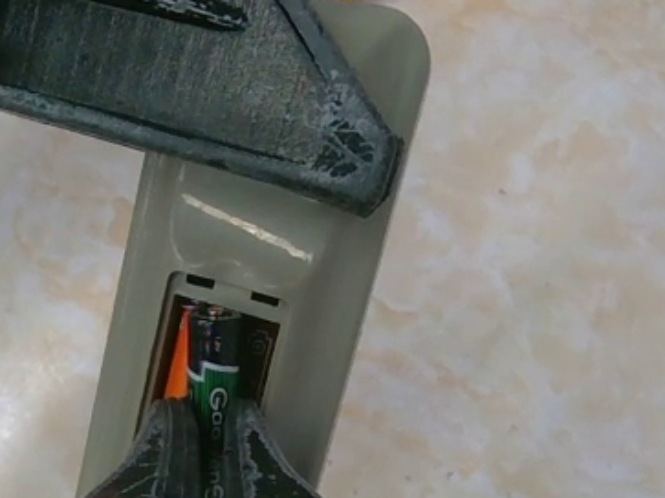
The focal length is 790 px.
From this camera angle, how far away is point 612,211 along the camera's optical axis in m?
0.440

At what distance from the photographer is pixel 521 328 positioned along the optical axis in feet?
1.349

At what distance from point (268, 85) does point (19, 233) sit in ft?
1.123

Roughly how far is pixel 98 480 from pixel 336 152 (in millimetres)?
82

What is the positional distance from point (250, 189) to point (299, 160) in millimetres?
16

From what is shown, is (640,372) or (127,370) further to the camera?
(640,372)

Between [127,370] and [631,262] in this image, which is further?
[631,262]

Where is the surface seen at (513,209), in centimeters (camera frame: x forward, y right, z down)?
(43.9, 9.4, -2.0)

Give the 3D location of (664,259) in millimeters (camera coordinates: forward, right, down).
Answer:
(428, 167, 6)

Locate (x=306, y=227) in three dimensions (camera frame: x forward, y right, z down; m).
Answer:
(0.144, -0.005, -0.004)

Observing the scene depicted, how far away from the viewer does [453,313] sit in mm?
414

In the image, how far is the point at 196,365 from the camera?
14.5cm

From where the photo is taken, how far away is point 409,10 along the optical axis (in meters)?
0.495

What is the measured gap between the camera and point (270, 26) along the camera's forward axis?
0.131m

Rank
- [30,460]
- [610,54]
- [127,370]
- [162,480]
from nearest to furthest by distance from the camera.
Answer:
[162,480], [127,370], [30,460], [610,54]

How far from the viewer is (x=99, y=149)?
45.3 centimetres

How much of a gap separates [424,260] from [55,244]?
20.1 centimetres

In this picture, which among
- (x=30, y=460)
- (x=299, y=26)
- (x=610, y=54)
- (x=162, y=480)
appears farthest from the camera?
(x=610, y=54)

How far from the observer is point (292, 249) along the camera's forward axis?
14.4 centimetres

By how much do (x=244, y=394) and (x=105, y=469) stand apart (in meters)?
0.034

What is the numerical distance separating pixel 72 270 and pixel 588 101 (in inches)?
11.87

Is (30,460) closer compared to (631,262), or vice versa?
(30,460)

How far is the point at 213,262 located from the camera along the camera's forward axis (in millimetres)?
145
